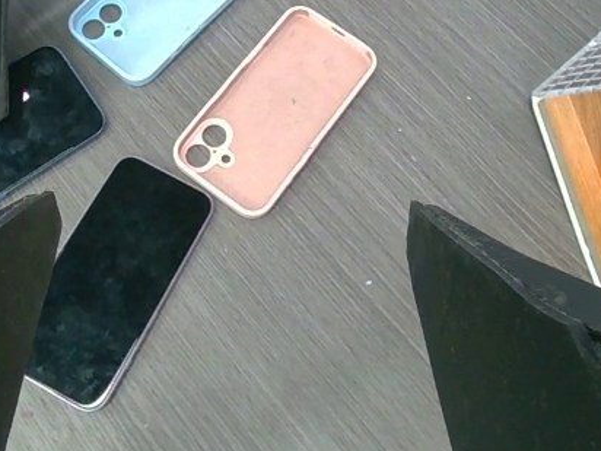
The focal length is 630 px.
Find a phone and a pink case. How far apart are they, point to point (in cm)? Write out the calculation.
Phone: pixel (132, 241), depth ≈ 39.2 cm
Pink case: pixel (244, 148), depth ≈ 42.2 cm
Gap in the image plane ≈ 9.0 cm
Depth gap = 42.2 - 39.2 = 3.0 cm
Total distance = √(gap in the image plane² + depth gap²) = √(9.0² + 3.0²) = 9.5 cm
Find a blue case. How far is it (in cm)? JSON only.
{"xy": [158, 2], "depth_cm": 46.2}
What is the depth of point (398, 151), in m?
0.43
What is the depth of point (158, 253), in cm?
39.0
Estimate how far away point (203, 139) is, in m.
0.42
